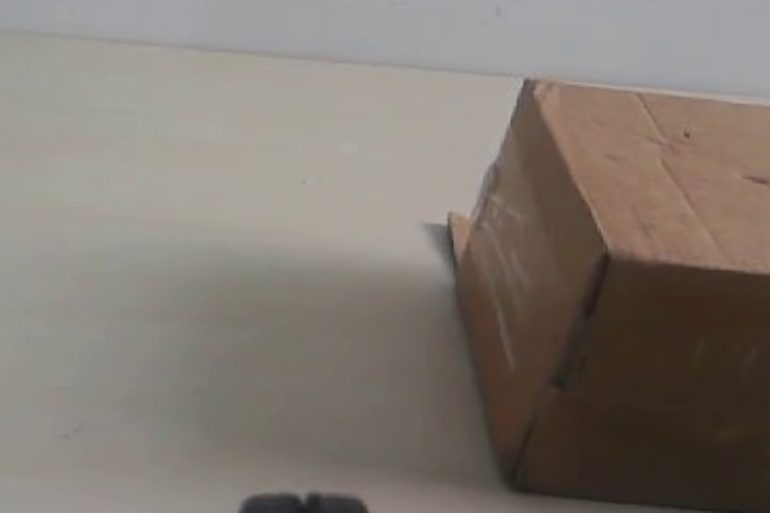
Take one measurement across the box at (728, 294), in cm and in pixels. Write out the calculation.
Real size ≈ 16.1 cm
Opposite edges: (709, 507), (745, 107)
Size in the image = √((745 − 709)² + (507 − 107)²) = 402 px
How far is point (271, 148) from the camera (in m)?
0.575
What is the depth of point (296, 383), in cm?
41.4
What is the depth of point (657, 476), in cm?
37.4
